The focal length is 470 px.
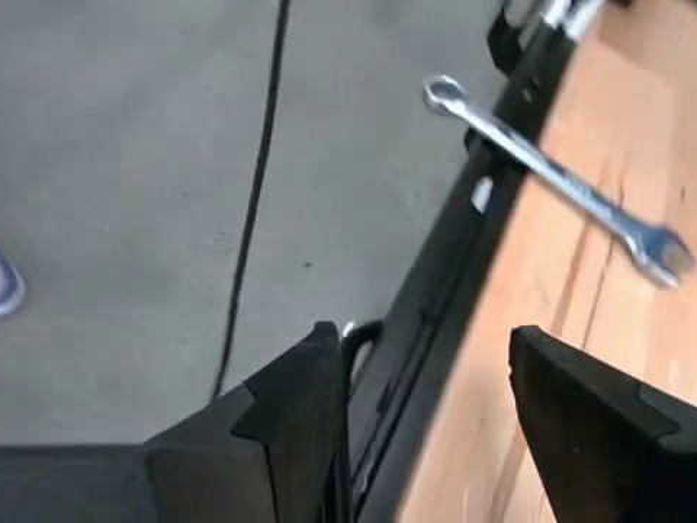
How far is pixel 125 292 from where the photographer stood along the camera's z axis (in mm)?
875

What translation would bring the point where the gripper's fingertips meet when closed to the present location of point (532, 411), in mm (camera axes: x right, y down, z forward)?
(17, 11, -18)

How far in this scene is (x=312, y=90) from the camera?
119.0 cm

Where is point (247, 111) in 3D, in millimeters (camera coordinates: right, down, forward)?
(-233, -352, 1120)

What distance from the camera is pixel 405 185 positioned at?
3.669ft

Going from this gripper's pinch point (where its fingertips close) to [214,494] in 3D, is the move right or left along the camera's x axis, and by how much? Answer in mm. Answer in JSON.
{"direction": "left", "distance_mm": 32}

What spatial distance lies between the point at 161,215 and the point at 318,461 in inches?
37.63

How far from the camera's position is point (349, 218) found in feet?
3.415

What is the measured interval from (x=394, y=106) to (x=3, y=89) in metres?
0.847

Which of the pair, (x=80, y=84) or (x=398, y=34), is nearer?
(x=80, y=84)

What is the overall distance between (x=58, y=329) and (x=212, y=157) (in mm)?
450

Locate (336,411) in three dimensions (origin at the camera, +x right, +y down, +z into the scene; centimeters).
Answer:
(-0.2, 3.0, 9.4)

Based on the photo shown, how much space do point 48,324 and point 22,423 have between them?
158 mm

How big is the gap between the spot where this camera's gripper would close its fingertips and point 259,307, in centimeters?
82.3

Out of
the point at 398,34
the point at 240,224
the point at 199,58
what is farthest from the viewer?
the point at 398,34

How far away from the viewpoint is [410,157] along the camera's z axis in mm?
1161

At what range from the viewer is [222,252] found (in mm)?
955

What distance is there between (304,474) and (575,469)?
0.044 m

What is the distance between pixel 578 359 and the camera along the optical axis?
80mm

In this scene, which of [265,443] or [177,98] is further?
[177,98]

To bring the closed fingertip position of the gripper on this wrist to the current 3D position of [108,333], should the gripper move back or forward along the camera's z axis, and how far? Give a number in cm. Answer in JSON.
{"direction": "forward", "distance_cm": 72.8}

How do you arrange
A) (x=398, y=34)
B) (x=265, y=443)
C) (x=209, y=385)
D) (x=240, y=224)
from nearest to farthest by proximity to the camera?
(x=265, y=443), (x=209, y=385), (x=240, y=224), (x=398, y=34)

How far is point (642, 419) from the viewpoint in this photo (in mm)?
59

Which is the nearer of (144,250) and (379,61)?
(144,250)

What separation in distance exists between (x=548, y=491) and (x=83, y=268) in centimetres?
94.0

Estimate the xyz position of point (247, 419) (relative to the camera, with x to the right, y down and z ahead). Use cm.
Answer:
(-1.3, 2.1, 6.4)

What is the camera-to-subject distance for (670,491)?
52 mm
